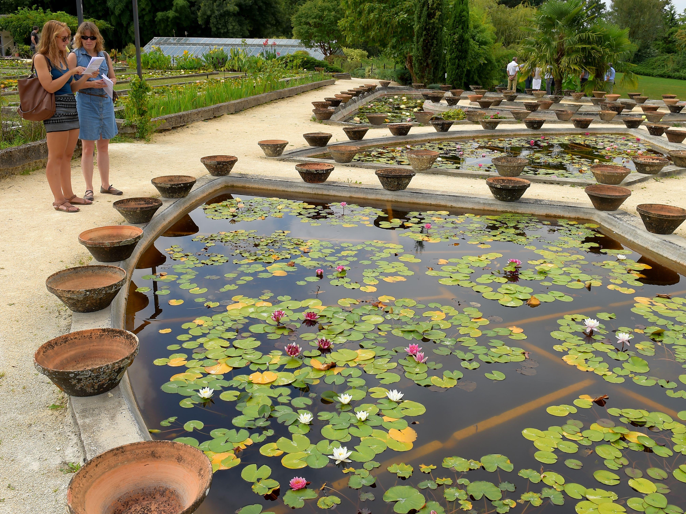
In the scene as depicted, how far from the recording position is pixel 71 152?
5.21m

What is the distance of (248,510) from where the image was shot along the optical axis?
2215 millimetres

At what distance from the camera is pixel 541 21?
17320 mm

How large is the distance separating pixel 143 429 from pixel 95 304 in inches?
46.1

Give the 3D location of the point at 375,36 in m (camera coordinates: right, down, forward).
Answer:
(1.51, -10.37, 25.76)

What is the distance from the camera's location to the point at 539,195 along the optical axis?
654 cm

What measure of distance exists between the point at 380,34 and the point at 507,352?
24.7 meters

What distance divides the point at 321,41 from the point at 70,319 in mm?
37179

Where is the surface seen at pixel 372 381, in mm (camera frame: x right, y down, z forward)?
(162, 694, 3060)

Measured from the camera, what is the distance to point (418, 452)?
2543 millimetres

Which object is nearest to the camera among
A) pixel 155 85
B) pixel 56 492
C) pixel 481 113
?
pixel 56 492

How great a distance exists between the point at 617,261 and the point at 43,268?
4.71m

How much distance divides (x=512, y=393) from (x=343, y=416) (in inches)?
37.1

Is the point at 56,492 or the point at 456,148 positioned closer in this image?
the point at 56,492

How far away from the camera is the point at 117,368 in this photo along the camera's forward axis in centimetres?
261

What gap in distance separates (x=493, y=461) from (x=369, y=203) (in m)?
4.30

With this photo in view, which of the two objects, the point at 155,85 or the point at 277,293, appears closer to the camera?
the point at 277,293

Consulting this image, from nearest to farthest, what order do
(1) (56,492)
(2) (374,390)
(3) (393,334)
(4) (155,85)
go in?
(1) (56,492) → (2) (374,390) → (3) (393,334) → (4) (155,85)

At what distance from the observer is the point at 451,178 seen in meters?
7.54

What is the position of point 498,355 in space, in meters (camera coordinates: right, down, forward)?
(0.94, 0.59, 3.33)

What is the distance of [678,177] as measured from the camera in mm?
7981

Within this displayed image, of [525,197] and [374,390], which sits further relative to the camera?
[525,197]

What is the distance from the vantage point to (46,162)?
6809 millimetres
